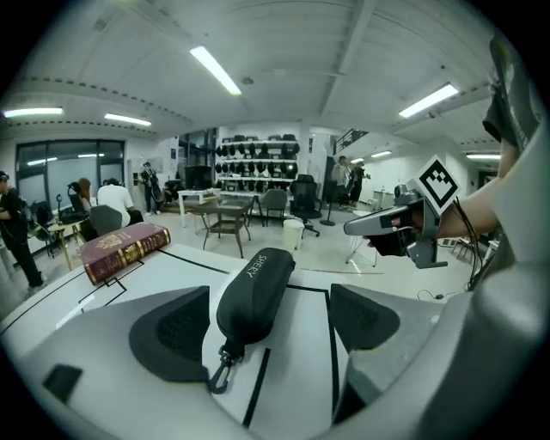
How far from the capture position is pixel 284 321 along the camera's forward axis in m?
0.14

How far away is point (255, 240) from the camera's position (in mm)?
2111

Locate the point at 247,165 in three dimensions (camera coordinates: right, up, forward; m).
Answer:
(-0.615, 1.309, 2.839)

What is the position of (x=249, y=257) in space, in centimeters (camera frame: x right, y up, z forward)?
(-32.4, -46.9, 164.7)

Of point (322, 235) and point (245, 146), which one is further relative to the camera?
point (245, 146)

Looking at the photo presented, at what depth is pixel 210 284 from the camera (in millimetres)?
194

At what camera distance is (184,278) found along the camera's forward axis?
0.642ft

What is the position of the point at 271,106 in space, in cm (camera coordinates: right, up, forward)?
(-8.0, 282.8, 254.7)

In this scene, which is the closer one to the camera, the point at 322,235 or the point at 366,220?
the point at 366,220

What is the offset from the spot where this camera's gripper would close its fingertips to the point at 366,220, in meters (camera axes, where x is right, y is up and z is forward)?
(0.131, 0.055, 0.062)

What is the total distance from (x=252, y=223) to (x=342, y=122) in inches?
133.60

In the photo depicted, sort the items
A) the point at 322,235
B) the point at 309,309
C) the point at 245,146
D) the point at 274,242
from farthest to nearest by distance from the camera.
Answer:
the point at 245,146 > the point at 322,235 > the point at 274,242 > the point at 309,309

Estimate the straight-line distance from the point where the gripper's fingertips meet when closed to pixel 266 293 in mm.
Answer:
45

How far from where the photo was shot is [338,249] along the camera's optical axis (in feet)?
6.28

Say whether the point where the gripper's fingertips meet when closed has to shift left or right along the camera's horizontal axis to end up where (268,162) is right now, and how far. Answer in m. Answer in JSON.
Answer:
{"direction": "left", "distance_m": 0.142}

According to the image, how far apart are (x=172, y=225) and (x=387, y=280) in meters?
3.90

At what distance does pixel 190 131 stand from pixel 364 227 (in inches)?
209.61

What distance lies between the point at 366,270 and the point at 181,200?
3.33 meters

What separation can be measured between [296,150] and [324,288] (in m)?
2.91

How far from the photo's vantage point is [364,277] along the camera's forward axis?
4.219 ft

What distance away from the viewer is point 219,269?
9.30 inches

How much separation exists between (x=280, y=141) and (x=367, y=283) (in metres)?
2.97

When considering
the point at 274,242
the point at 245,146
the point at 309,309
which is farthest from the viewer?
the point at 245,146

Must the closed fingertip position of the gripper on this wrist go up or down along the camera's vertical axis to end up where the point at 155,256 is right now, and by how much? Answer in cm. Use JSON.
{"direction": "down", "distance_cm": 2.9}

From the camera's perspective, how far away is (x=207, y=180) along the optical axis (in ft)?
8.18

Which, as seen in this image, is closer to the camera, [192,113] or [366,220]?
[366,220]

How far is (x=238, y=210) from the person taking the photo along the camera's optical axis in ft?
4.50
